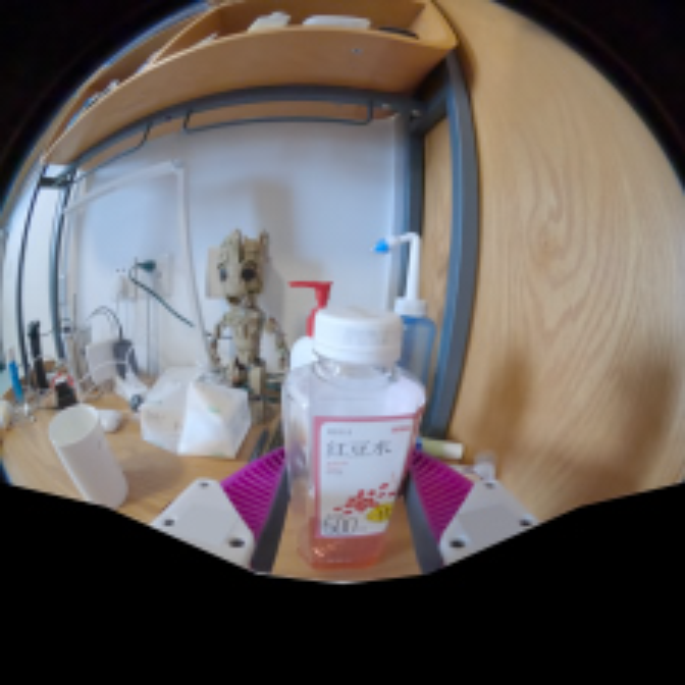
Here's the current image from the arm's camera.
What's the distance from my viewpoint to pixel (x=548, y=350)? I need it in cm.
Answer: That's 16.9 centimeters.
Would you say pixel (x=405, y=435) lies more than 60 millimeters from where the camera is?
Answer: yes
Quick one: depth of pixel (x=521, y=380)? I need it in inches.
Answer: Around 7.9 inches.
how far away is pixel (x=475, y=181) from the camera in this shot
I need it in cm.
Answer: It's about 23.0 centimeters away.
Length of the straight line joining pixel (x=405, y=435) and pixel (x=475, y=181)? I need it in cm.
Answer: It's about 27.9 centimeters.
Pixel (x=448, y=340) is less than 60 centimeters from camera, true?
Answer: yes
